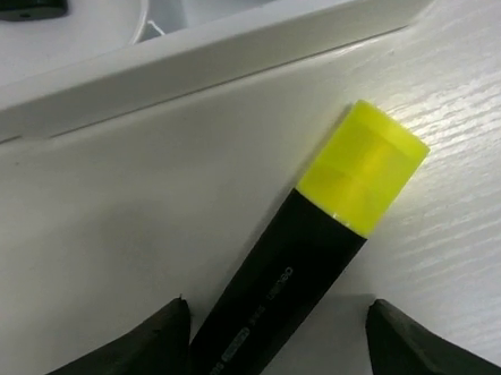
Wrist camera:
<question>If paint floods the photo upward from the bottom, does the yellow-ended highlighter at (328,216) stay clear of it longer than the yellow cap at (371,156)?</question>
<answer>no</answer>
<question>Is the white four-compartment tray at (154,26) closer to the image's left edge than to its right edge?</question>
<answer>yes</answer>
